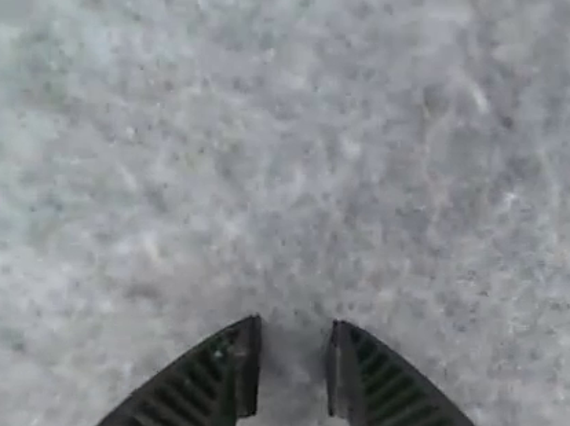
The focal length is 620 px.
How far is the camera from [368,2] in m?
0.117

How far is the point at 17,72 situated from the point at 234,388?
0.226 feet

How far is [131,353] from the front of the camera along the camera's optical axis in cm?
12.4

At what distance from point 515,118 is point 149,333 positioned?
84mm

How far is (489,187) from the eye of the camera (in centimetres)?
12.2

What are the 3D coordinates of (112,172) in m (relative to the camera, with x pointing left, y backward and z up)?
(0.032, -0.119, 0.008)

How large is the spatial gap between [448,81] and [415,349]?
54 mm

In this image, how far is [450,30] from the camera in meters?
0.118

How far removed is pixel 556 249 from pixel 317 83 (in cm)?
6.0

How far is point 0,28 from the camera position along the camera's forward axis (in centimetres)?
11.6

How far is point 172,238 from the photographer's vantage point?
0.121 meters

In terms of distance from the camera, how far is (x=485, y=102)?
120 mm

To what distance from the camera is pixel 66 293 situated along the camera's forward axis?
0.400ft

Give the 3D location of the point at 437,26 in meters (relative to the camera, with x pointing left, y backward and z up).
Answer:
(-0.029, -0.118, 0.035)

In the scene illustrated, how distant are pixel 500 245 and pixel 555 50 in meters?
0.039

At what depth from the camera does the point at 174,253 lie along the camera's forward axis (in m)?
0.122

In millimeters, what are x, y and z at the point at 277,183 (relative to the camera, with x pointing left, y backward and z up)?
(1, -120, 6)

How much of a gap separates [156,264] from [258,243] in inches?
0.79
